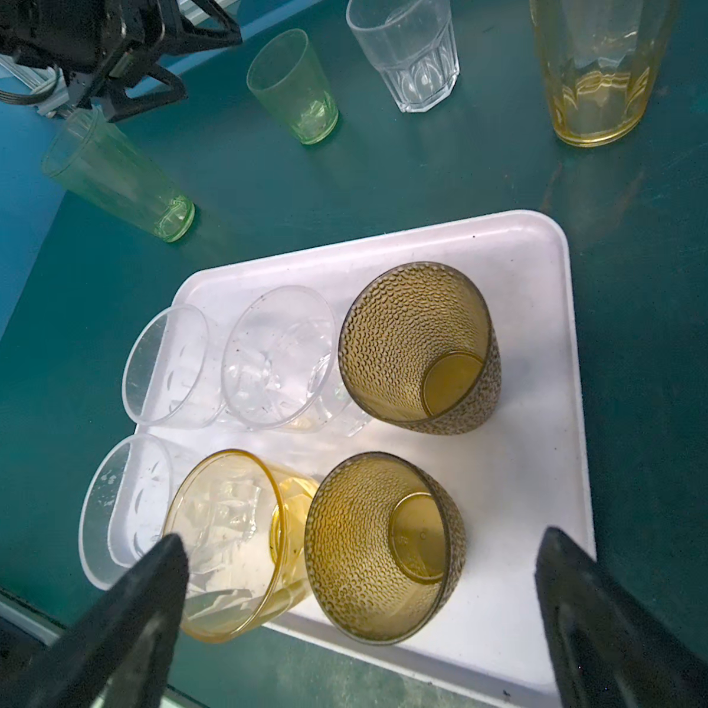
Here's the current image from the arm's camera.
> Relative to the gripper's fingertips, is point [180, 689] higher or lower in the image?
lower
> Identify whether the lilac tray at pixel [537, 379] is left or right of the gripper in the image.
right
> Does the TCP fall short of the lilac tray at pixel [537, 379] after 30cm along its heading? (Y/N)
N
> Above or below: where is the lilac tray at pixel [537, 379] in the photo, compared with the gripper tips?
above
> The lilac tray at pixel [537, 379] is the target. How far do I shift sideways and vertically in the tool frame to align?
11.7cm to the right, 4.7cm down
